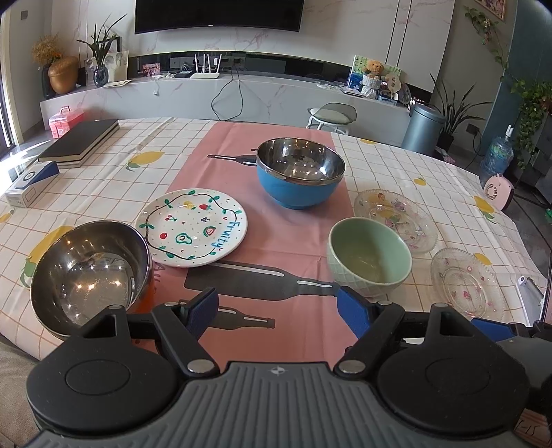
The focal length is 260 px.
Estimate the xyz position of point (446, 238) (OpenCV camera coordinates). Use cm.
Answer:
(28.4, 1.5, 36.3)

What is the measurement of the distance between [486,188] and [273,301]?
6.146 ft

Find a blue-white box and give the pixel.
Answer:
(33,182)

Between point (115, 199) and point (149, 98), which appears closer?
point (115, 199)

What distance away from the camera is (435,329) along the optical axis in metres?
0.071

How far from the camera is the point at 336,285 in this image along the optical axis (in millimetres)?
274

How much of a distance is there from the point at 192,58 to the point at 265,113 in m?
0.712

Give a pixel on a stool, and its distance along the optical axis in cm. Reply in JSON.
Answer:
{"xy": [331, 116], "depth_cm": 132.1}

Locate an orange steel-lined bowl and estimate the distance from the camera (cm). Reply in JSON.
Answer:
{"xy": [90, 272], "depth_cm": 19.2}

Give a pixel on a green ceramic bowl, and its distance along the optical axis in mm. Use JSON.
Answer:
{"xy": [369, 257], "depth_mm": 292}

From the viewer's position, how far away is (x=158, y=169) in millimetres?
402

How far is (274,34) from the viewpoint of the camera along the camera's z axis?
138.9cm

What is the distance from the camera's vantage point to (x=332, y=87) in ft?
5.127

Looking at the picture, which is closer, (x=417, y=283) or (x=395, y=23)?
(x=417, y=283)

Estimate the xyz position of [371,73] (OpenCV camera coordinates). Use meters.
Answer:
(0.664, -1.102, 1.483)

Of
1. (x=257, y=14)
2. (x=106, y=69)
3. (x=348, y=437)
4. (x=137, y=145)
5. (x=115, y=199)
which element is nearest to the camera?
(x=348, y=437)

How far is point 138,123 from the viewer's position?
0.552m

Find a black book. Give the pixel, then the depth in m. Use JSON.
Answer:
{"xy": [80, 141], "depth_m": 0.419}

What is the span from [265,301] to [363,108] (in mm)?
1659

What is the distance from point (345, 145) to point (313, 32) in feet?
4.613

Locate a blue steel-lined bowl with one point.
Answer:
(299, 172)

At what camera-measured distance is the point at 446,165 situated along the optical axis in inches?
23.81

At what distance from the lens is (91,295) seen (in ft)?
0.599
